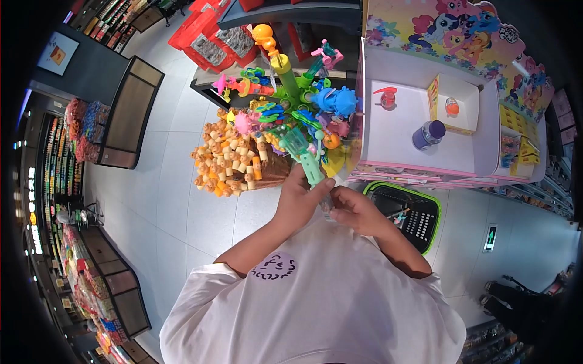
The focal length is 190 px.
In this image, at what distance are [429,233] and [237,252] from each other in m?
1.069

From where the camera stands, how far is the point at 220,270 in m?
0.322

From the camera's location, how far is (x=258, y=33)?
0.368 metres

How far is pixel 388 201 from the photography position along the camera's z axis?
1289 mm

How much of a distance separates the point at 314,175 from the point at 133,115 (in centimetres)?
256.6

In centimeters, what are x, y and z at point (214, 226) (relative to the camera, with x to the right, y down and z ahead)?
(-78.5, 42.6, 154.6)

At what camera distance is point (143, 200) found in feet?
5.516

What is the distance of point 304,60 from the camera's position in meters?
0.619

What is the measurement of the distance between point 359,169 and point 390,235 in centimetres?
43.6

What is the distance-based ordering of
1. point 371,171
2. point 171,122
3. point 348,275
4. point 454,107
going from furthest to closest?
point 171,122 > point 371,171 > point 454,107 > point 348,275

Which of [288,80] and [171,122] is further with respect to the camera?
[171,122]

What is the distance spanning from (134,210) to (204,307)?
262.0cm

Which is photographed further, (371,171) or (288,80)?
(371,171)

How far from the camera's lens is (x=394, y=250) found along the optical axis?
1.109 ft

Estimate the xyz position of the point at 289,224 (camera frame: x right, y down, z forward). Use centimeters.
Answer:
(-1.7, 7.3, 30.0)

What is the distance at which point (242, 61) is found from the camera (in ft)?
2.093

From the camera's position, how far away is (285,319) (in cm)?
17.6

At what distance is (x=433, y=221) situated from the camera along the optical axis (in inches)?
35.33

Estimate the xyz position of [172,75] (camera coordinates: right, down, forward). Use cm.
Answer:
(-179.9, -145.7, 186.6)

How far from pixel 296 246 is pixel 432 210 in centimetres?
100.1

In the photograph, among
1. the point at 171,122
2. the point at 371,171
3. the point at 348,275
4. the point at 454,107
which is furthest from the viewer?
the point at 171,122

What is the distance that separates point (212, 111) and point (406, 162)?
177.3 centimetres
